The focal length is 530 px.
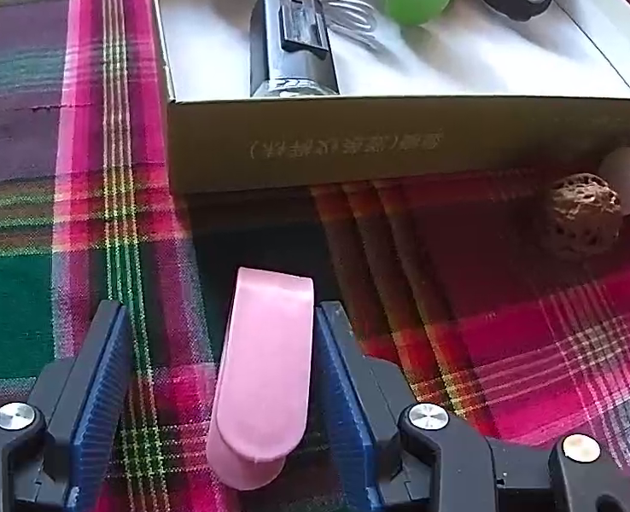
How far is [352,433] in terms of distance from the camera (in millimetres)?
85

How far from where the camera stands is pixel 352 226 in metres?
0.153

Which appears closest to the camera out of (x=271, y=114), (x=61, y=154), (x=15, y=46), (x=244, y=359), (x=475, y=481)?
(x=475, y=481)

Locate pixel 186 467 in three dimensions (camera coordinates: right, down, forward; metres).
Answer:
(-0.027, 0.048, 0.110)

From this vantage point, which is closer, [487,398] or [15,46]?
[487,398]

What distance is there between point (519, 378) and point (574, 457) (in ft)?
0.216

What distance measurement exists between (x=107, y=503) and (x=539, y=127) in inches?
6.51

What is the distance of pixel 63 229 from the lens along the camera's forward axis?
0.133 meters

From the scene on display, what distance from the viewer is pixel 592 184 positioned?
150 millimetres

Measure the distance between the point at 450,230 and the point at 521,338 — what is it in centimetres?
4.0

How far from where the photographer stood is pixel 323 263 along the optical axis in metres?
0.145

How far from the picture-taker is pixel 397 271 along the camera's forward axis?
0.149 meters

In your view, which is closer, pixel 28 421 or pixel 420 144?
pixel 28 421

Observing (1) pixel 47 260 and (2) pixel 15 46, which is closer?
(1) pixel 47 260

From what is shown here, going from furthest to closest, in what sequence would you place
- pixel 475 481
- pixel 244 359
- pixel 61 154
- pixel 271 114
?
pixel 61 154
pixel 271 114
pixel 244 359
pixel 475 481

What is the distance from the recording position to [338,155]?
0.146m

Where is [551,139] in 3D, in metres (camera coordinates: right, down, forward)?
(0.085, -0.038, 0.170)

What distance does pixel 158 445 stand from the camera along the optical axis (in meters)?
0.111

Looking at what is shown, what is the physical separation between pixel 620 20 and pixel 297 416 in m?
0.262

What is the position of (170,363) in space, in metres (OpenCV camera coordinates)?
(-0.034, 0.027, 0.122)

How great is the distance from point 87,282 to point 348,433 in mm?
79

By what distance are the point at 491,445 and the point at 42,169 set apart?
140 mm

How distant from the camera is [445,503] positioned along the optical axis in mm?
68
